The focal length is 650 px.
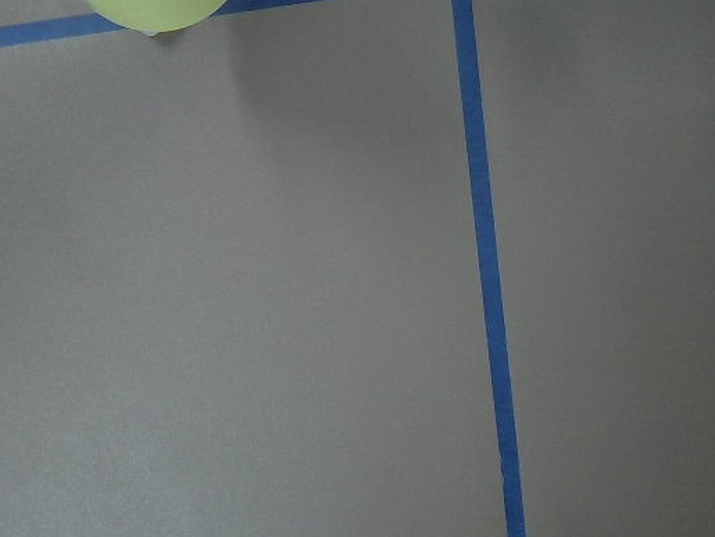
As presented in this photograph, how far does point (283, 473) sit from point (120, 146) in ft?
0.645

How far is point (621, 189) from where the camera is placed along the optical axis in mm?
334

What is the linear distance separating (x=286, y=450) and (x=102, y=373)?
0.109 meters

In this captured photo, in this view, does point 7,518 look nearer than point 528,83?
No

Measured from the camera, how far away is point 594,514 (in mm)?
358

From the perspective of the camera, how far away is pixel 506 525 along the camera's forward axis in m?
0.359

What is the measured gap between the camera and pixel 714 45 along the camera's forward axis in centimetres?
32.5

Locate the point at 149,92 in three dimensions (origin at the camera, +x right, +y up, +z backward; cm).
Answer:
(-10.8, 9.1, -32.7)

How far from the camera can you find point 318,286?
341 millimetres

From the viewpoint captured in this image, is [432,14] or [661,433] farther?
[661,433]

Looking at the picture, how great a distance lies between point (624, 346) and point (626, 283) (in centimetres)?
3.3

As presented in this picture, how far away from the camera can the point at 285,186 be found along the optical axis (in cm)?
33.4

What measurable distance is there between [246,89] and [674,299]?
0.807ft

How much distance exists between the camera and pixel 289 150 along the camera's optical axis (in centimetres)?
33.1

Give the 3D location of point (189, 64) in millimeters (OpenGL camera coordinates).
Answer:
(-86, 105, -325)

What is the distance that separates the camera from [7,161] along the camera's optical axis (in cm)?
33.2

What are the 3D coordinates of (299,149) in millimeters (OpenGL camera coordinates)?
(-30, 62, -331)

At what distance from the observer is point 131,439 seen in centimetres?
35.3

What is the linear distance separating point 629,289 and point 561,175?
0.227ft

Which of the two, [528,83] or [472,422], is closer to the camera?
[528,83]

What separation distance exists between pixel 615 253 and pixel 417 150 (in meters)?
0.115
